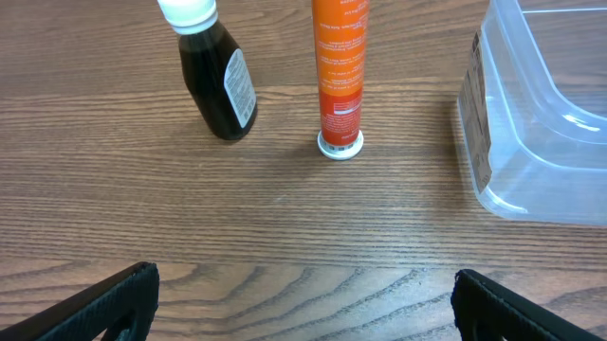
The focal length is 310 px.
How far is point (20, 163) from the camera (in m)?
0.260
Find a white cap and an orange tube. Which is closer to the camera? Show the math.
White cap: at (191, 14), depth ≈ 16.8 cm
Orange tube: at (340, 15), depth ≈ 13.7 cm
Depths: 13.7 < 16.8
Closer: orange tube
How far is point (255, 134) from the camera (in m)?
0.251
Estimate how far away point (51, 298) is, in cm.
19.4
